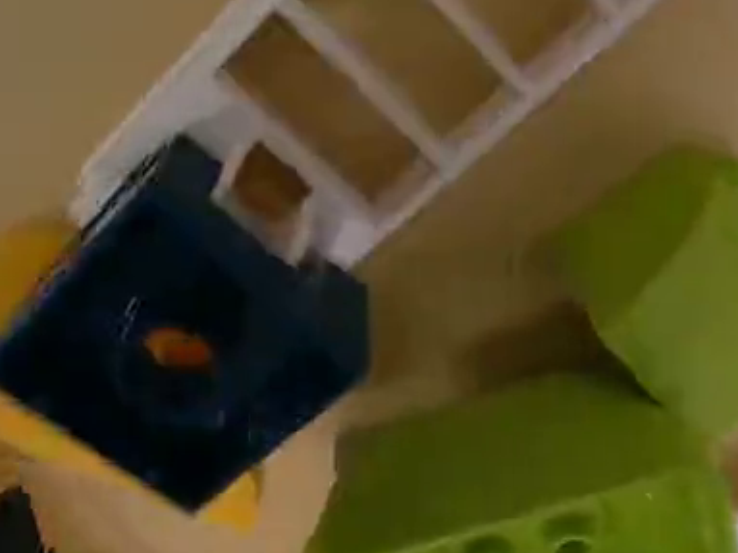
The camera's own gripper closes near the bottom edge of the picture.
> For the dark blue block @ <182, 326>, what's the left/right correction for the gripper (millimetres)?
left by 27 mm
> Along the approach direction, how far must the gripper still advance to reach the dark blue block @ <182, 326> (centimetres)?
about 0.7 cm
